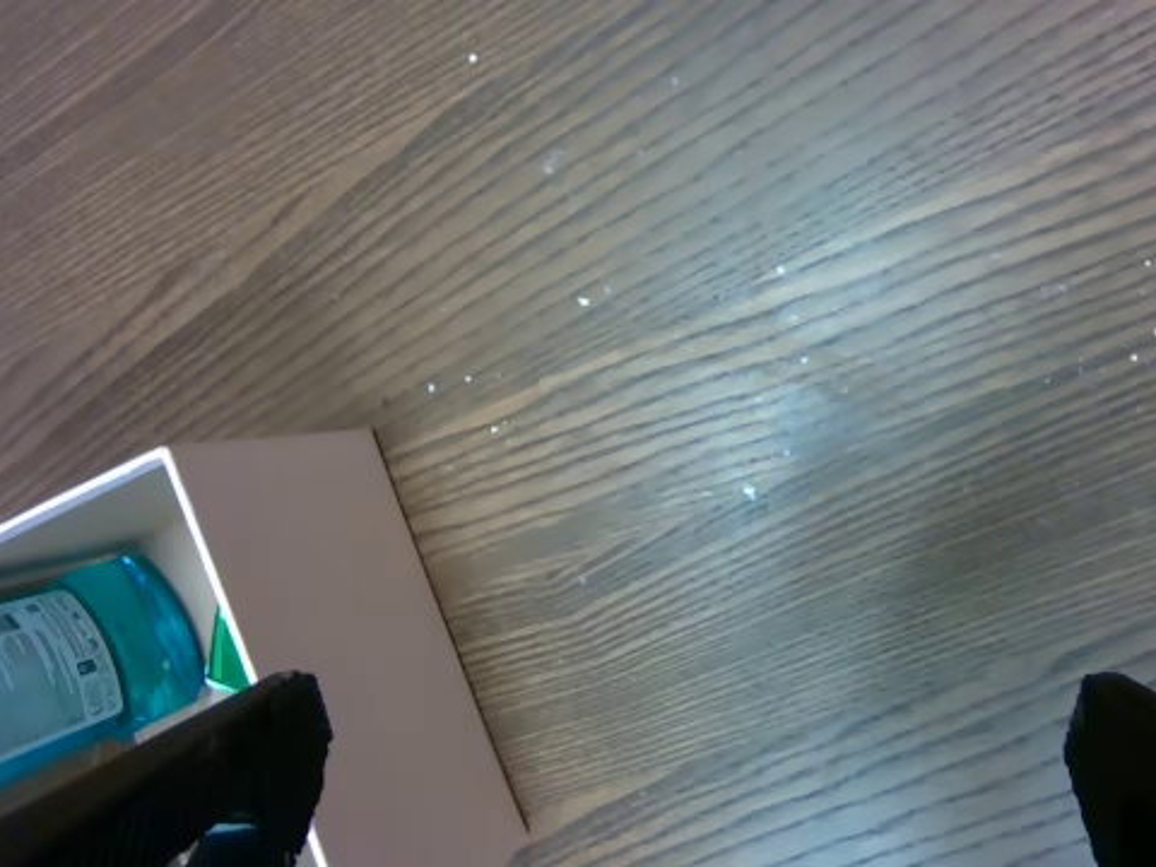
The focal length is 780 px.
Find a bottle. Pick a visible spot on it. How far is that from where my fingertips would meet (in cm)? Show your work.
Where the fingertips would meet: pixel (685, 717), depth ~ 9.5 cm
Bottle: pixel (59, 665), depth ~ 30.4 cm
Ahead = object depth - fingertip depth = 30.4 - 9.5 = 20.9 cm
Right of the fingertips ~ -24.7 cm
Down from the fingertips ~ 5.8 cm
Total distance = sqrt(ahead**2 + right**2 + down**2) = sqrt(20.9**2 + (-24.7)**2 + 5.8**2) = 32.9 cm
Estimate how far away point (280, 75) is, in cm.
33.8
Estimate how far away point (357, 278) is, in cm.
33.5
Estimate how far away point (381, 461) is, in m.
0.333
